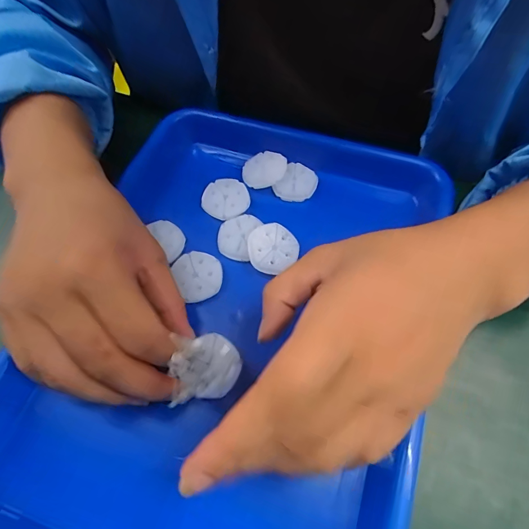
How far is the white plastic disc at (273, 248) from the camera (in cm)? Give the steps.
Edge pixels: (247, 248), (299, 248)
Real span ≈ 3.9 cm
Span in pixels = 299 - 247 = 52 px
Focal length ≈ 370 px
Distance from the camera = focal length · real span / span in pixels = 370 · 3.9 / 52 = 27.8 cm
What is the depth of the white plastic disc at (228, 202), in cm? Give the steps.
Edge pixels: (201, 199), (250, 199)
Real span ≈ 4.0 cm
Span in pixels = 250 - 201 = 49 px
Distance from the camera = focal length · real span / span in pixels = 370 · 4.0 / 49 = 30.2 cm
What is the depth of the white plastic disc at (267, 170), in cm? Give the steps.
Edge pixels: (241, 169), (286, 169)
Real span ≈ 3.8 cm
Span in pixels = 286 - 241 = 45 px
Distance from the camera = focal length · real span / span in pixels = 370 · 3.8 / 45 = 31.2 cm
